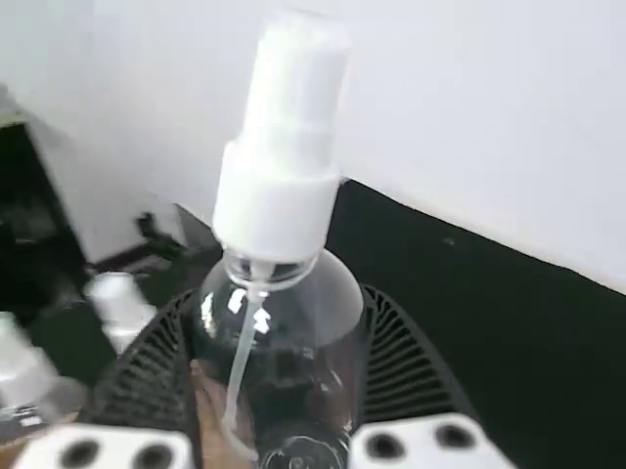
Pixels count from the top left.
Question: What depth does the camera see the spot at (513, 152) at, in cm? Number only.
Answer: 43.4

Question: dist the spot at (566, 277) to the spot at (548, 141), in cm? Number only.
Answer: 12.9

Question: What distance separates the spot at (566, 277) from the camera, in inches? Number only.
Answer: 16.4

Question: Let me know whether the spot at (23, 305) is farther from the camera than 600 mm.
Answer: Yes.

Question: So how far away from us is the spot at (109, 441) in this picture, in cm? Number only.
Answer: 7.4

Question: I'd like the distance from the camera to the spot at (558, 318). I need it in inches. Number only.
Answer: 14.9

